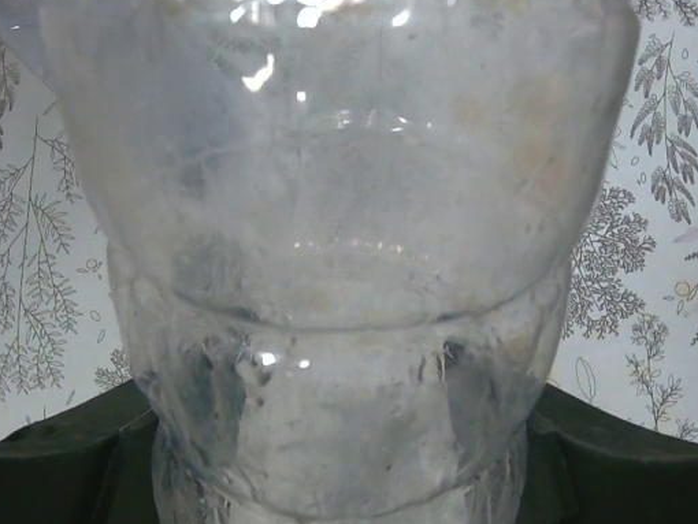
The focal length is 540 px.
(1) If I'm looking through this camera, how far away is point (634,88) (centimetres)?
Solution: around 29 centimetres
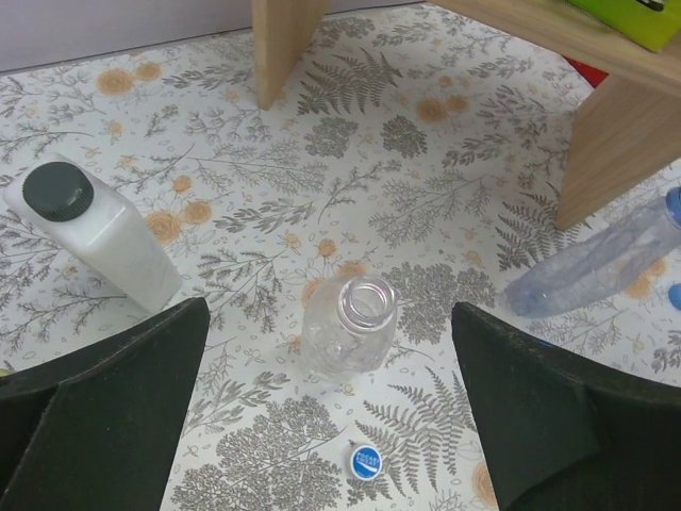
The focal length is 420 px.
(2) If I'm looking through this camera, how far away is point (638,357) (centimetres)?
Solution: around 45 centimetres
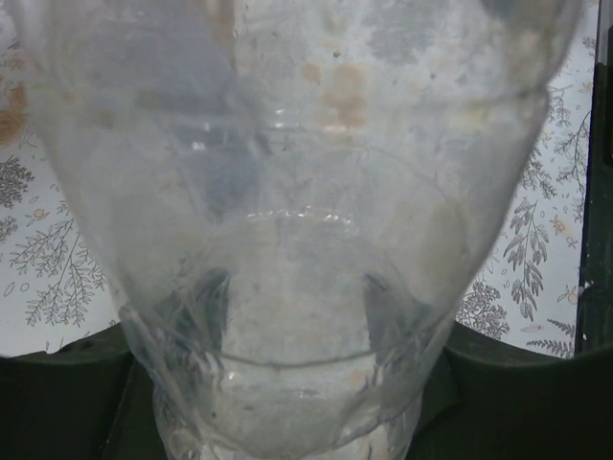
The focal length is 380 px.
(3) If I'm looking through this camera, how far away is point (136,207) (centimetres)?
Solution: around 32 centimetres
